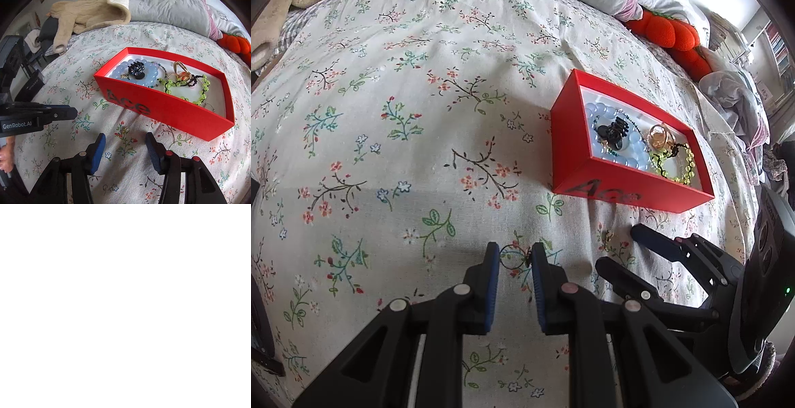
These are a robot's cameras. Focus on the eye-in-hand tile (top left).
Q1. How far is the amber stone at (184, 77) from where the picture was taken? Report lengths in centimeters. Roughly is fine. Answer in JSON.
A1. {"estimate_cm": 10}

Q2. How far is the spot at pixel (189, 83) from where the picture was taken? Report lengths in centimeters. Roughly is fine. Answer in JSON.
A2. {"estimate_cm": 10}

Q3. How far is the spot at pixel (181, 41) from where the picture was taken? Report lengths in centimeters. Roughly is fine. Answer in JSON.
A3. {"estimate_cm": 24}

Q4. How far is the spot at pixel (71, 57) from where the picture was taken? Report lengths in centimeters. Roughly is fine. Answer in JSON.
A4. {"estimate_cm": 29}

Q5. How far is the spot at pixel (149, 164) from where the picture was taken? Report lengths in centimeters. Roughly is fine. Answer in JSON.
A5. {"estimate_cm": 10}

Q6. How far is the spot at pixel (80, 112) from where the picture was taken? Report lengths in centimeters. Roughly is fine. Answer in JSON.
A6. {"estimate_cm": 16}

